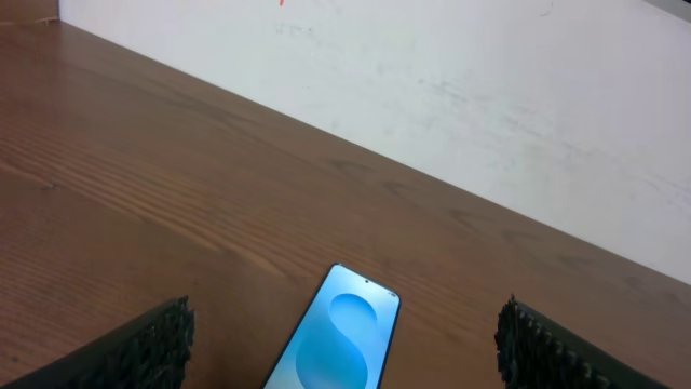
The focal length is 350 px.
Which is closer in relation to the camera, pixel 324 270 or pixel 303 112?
pixel 324 270

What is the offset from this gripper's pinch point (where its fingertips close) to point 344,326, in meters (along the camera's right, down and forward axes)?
(-0.002, 0.074, 0.191)

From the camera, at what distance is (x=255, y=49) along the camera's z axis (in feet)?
1.83

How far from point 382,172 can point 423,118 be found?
0.11 meters

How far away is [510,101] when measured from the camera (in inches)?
21.67

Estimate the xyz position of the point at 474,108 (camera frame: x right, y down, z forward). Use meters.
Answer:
(0.203, -0.139, 0.562)

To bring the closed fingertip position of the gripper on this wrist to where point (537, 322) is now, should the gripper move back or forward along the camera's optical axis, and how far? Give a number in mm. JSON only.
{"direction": "back", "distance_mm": 18}

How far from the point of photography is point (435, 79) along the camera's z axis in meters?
0.55

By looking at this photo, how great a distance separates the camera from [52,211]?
279mm

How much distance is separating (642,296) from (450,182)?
1.152 feet

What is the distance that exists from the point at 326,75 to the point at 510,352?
1.756ft

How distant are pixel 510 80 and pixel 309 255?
416 mm

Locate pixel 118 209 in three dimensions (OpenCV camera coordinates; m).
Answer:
(-0.202, 0.012, 0.306)

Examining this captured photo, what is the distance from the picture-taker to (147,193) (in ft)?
1.09

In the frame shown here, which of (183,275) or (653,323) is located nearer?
(183,275)

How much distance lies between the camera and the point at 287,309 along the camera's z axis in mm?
288

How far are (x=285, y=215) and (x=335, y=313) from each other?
13.3cm

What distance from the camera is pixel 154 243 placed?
0.955ft

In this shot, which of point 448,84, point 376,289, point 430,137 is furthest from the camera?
point 430,137

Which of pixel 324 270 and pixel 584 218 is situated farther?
pixel 584 218

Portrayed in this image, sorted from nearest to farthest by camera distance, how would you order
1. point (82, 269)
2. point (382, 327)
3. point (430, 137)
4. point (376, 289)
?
1. point (82, 269)
2. point (382, 327)
3. point (376, 289)
4. point (430, 137)

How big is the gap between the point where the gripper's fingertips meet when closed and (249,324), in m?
0.20

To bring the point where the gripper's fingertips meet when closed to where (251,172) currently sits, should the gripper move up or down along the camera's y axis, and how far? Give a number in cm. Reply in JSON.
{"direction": "up", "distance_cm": 6.1}

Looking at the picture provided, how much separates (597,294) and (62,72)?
0.80 meters

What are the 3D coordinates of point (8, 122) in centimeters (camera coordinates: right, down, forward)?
(-33.4, -7.1, 34.1)

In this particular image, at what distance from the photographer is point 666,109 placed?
532 mm

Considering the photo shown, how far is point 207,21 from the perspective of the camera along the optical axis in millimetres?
546
